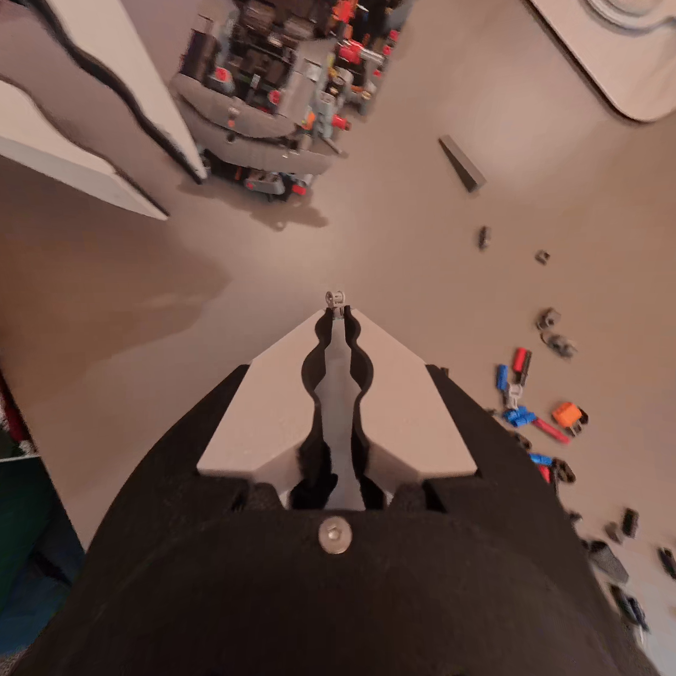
deeper of the point at (449, 280) and the grey connector at (335, 297)	the point at (449, 280)
less depth (the point at (108, 10) vs the point at (82, 86))	the point at (108, 10)
the point at (159, 408) range from camera	6.3 inches
closer: the point at (610, 373) or the point at (196, 362)	the point at (196, 362)
